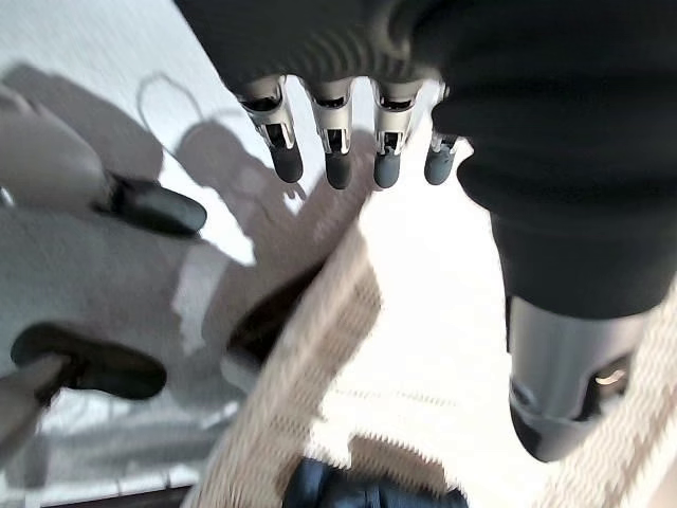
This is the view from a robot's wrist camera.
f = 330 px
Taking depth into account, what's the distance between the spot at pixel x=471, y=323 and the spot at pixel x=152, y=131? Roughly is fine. 0.48 m
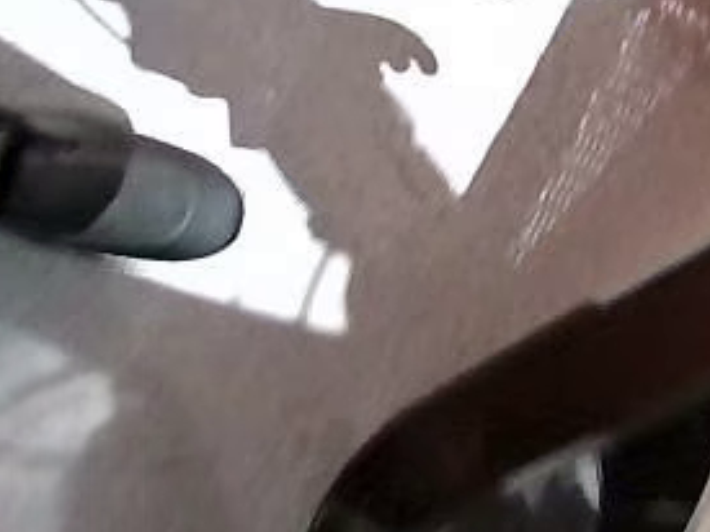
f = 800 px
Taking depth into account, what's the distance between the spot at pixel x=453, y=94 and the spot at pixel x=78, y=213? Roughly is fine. 0.21 m
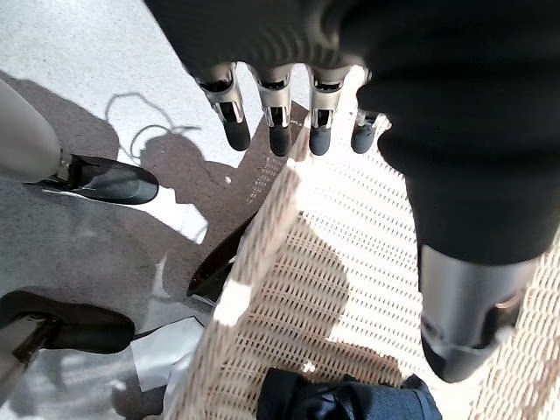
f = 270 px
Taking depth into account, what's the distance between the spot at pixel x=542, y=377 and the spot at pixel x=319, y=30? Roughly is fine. 0.36 m
